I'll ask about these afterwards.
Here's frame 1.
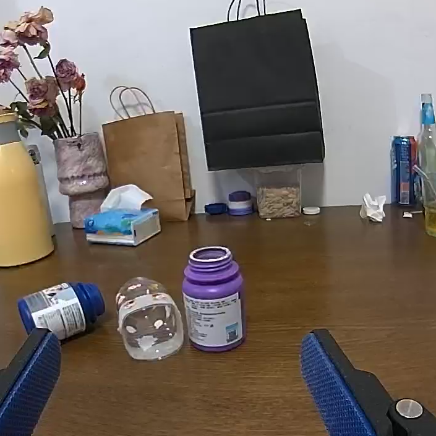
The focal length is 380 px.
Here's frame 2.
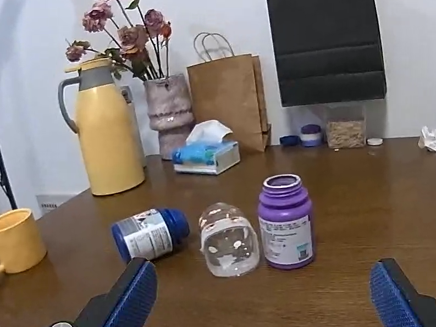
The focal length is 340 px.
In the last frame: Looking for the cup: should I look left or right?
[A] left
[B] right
A
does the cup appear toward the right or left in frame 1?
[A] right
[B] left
B
